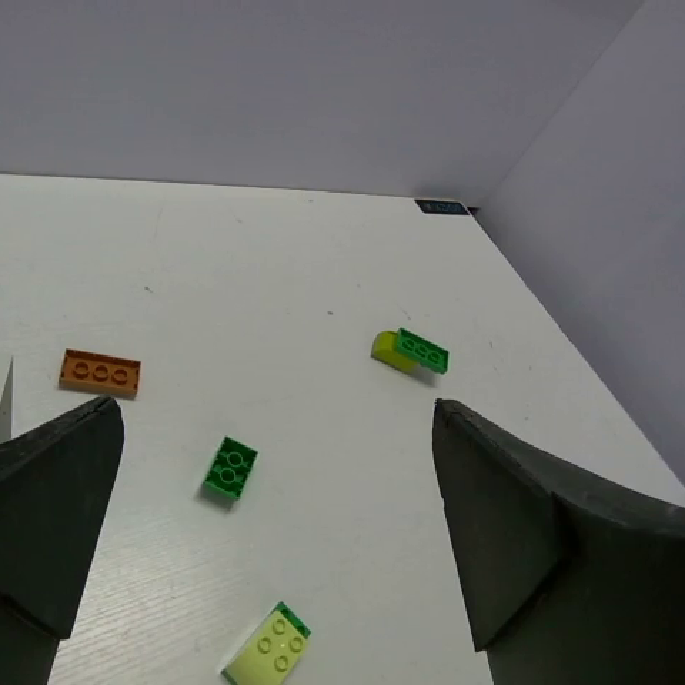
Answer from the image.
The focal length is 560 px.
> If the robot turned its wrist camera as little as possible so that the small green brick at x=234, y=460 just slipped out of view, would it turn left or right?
right
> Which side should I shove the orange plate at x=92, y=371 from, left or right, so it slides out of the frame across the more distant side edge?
left
